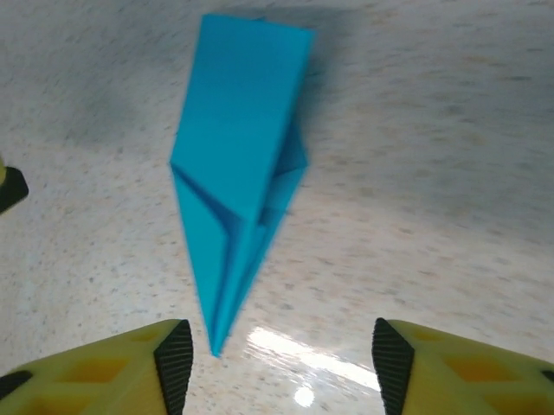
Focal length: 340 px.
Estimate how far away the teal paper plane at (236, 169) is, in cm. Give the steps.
Actual size ≈ 16.7 cm
Opposite edges: (203, 314), (270, 24)
Size in pixels = √((270 − 203)² + (314 − 24)²) = 298 px
Distance from the camera = focal length × actual size / size in pixels = 340 × 16.7 / 298 = 19.1 cm
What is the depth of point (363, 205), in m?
0.178
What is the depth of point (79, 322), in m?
0.273
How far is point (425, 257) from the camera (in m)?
0.165
